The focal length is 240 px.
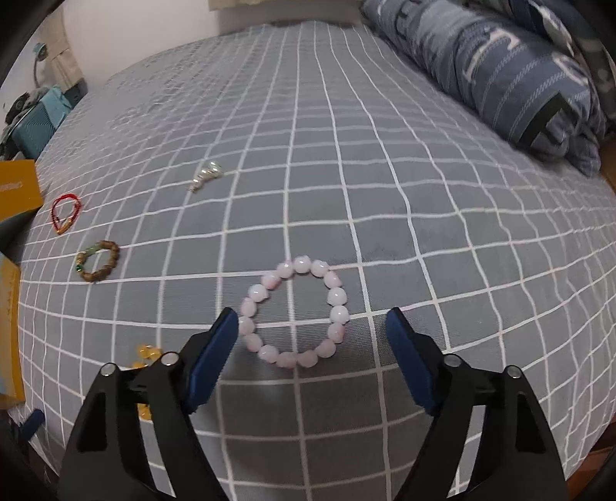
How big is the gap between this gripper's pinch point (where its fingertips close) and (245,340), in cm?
4.8

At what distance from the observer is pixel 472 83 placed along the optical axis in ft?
0.913

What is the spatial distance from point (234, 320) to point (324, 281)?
6.9 centimetres

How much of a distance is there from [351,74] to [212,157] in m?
0.368

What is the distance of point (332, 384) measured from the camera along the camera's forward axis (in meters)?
0.125

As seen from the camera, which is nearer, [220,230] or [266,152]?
[220,230]

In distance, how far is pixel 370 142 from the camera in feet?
0.786

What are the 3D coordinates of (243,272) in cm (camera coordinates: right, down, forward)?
(-5.0, 1.5, 16.1)

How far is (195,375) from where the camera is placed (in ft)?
0.212

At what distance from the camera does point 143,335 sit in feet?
0.442

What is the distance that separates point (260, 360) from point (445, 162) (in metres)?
0.252

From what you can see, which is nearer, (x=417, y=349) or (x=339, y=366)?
(x=417, y=349)

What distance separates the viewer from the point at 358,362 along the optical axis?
131 millimetres

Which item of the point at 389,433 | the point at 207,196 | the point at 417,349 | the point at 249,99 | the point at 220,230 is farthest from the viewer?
the point at 249,99

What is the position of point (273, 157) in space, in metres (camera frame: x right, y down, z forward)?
(-0.043, -0.097, 0.230)

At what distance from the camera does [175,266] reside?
0.536 ft

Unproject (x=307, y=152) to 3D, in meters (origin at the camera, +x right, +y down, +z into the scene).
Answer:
(-0.007, -0.101, 0.231)

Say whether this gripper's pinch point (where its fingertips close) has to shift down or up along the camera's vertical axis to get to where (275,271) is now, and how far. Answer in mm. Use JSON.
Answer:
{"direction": "up", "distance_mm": 23}

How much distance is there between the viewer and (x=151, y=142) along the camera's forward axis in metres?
0.281

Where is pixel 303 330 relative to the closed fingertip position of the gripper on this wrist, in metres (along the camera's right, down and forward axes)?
(-0.008, 0.013, 0.013)

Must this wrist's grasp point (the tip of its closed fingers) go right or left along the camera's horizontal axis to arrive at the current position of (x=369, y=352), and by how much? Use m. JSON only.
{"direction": "right", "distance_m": 0.033}

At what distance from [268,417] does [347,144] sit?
10.06 inches

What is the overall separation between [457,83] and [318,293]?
0.502 metres

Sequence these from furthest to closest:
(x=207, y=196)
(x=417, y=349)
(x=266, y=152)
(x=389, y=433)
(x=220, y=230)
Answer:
(x=266, y=152) → (x=207, y=196) → (x=220, y=230) → (x=389, y=433) → (x=417, y=349)

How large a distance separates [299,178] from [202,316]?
0.143 m

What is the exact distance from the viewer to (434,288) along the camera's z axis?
0.152m

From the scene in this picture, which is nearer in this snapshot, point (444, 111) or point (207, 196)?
point (207, 196)
